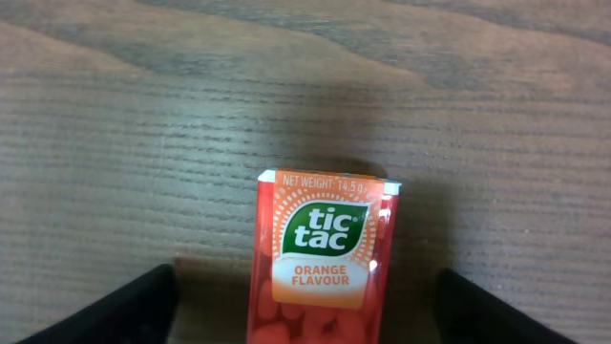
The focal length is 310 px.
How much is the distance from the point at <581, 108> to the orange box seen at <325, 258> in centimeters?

9.0 centimeters

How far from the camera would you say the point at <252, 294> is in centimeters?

8.5 centimeters

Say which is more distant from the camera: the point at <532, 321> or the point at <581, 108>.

the point at <581, 108>

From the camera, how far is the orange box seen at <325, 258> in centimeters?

8.1 centimeters

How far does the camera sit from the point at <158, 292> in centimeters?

8.3 centimeters

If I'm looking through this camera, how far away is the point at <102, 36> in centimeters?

9.5 centimeters

